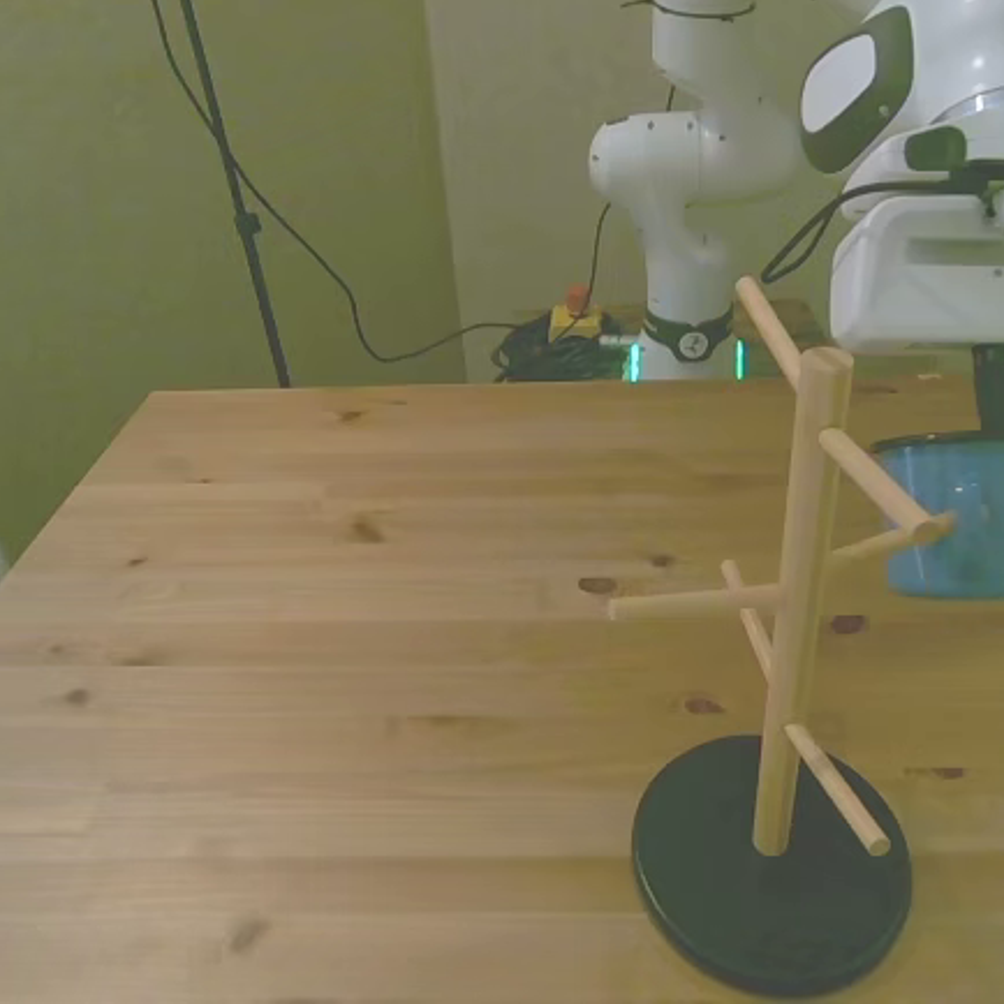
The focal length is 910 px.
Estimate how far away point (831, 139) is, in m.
0.560
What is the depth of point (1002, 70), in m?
0.464
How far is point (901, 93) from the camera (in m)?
0.517
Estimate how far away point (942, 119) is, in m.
0.486
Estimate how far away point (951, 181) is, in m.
0.468
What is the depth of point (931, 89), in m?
0.503
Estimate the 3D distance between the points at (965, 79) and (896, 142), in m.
0.058
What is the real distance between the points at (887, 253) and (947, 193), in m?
0.042
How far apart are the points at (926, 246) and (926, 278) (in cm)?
1.9
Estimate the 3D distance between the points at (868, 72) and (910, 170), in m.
0.104
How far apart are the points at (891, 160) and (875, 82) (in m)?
0.093
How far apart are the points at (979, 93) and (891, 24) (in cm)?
8.4
